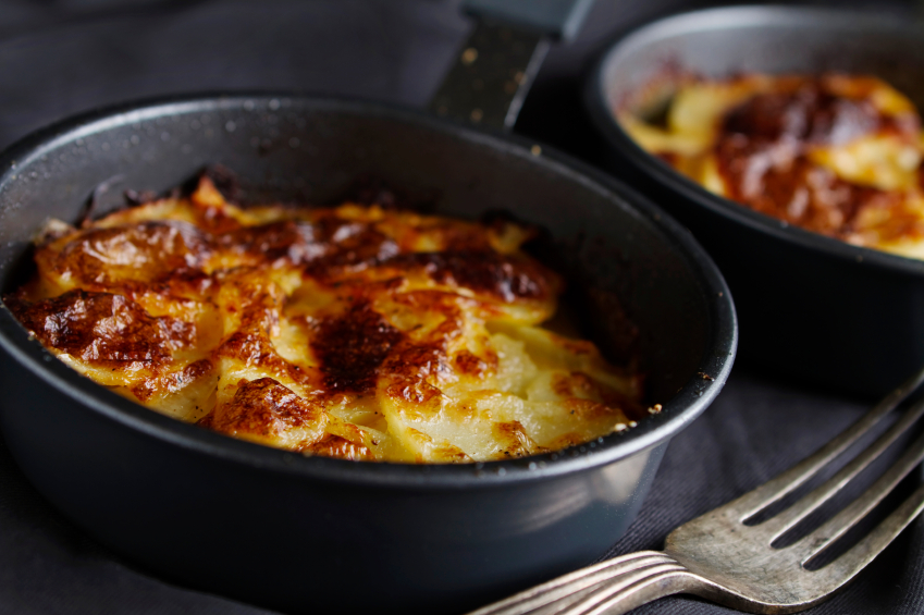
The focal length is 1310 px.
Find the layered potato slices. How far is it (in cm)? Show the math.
Position in the image: (322, 330)
Opposite edges: (4, 299), (636, 382)
Apparent size = √((636 - 4)² + (382 - 299)²) = 637 px
Real size ≈ 12.5 cm
Depth = focal length × real size / apparent size = 1310 × 12.5 / 637 = 25.7 cm
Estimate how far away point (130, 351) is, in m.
0.241
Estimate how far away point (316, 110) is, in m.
0.296
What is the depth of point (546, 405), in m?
0.253
